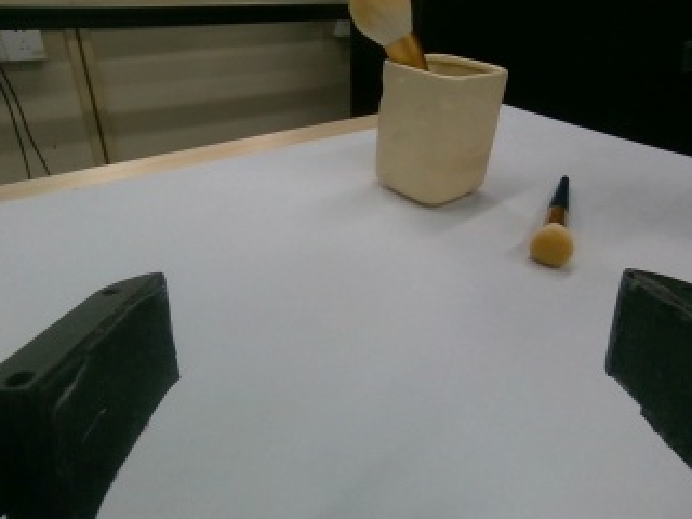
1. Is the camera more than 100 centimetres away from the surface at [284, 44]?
yes
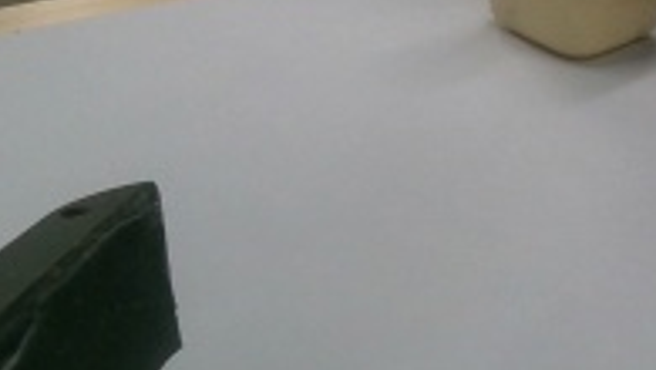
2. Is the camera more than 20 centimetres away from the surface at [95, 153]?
yes
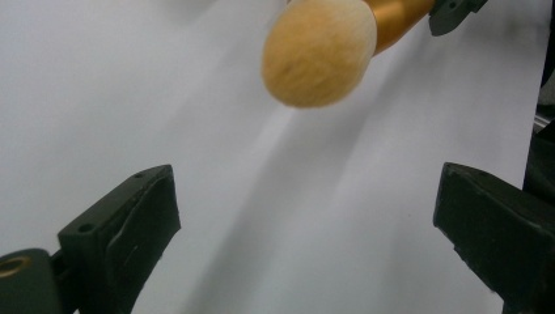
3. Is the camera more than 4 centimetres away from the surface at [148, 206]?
yes
